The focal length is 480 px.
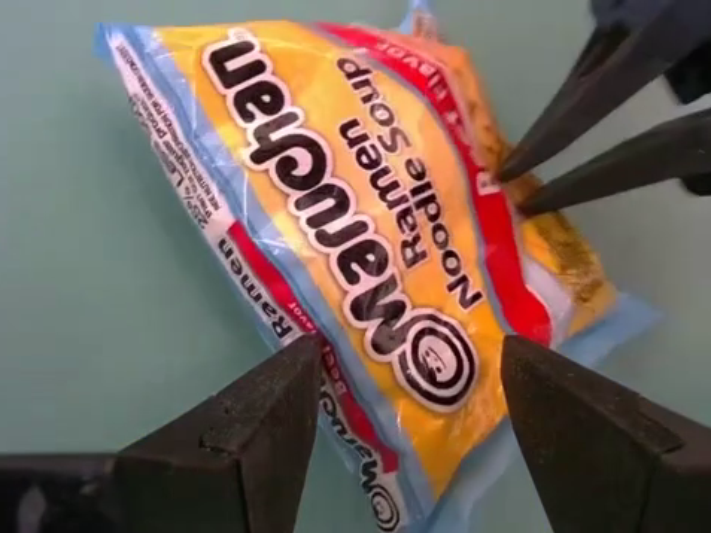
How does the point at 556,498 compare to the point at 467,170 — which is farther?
the point at 467,170

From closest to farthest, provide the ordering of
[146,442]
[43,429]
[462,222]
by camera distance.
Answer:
[146,442] < [43,429] < [462,222]

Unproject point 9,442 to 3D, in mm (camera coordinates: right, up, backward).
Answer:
(-73, -37, -103)

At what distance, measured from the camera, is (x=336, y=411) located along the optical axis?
0.367ft

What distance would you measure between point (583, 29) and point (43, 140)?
24.7cm

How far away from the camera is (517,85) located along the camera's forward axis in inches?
8.22

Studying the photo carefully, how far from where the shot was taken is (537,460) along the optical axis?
8.7 centimetres

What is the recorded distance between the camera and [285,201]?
11.2 cm

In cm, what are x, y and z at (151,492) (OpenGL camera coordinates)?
(-1.7, -1.9, -4.1)

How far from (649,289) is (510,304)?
11.7 cm

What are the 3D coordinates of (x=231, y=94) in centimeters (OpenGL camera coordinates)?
(-2.9, 4.0, -11.3)

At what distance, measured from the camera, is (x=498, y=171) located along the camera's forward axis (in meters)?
0.144

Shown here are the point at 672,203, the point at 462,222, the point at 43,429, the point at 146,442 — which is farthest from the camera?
the point at 672,203

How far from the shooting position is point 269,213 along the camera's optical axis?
0.111 metres

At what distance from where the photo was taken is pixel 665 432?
2.41 inches

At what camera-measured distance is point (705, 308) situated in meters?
0.220

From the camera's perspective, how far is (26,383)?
107 mm

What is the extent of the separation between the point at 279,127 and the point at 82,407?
0.078 m

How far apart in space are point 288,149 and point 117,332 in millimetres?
60

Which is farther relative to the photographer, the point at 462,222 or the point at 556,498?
the point at 462,222

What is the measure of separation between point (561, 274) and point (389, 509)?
81 millimetres

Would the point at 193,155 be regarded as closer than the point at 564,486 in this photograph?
No

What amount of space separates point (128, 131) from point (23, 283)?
4.8 cm
